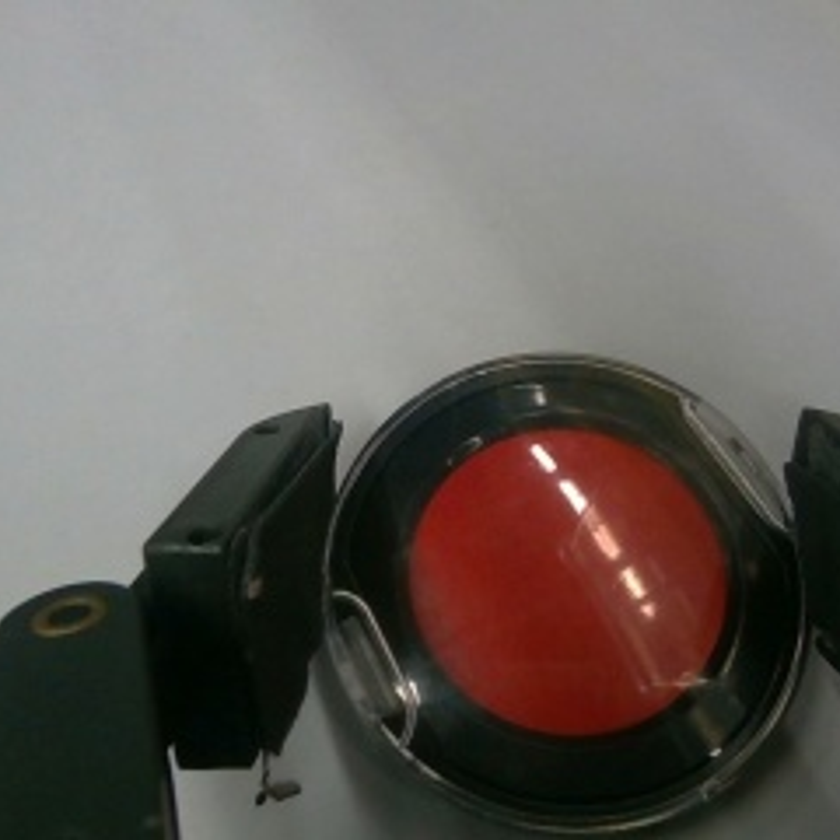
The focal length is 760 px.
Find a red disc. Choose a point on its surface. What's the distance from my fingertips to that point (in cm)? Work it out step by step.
Where the fingertips would meet: pixel (545, 477), depth ≈ 11.2 cm
Red disc: pixel (565, 554), depth ≈ 8.4 cm
Ahead = object depth − fingertip depth = 8.4 − 11.2 = -2.8 cm
Right of the fingertips ≈ 0.0 cm
Down from the fingertips ≈ 0.7 cm
Total distance = √(ahead² + right² + down²) = √((-2.8)² + 0.0² + 0.7²) = 2.9 cm
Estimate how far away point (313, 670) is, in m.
0.087
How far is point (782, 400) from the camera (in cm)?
11.7
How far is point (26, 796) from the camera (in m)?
0.045
